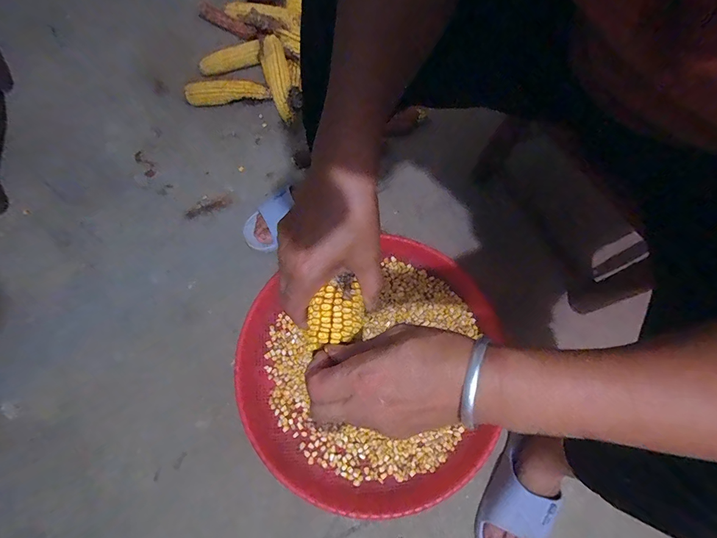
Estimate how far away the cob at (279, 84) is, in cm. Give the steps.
Edge pixels: (267, 34), (289, 122)
Real size ≈ 21.0 cm
Size in pixels = √((289 - 267)² + (122 - 34)²) = 91 px
Focal length ≈ 360 px
Distance from the camera = focal length × real size / size in pixels = 360 × 21.0 / 91 = 83.1 cm
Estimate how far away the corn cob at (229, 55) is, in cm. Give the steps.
Edge pixels: (199, 68), (259, 51)
Real size ≈ 15.3 cm
Size in pixels = √((259 - 199)² + (68 - 51)²) = 62 px
Distance from the camera = focal length × real size / size in pixels = 360 × 15.3 / 62 = 88.8 cm
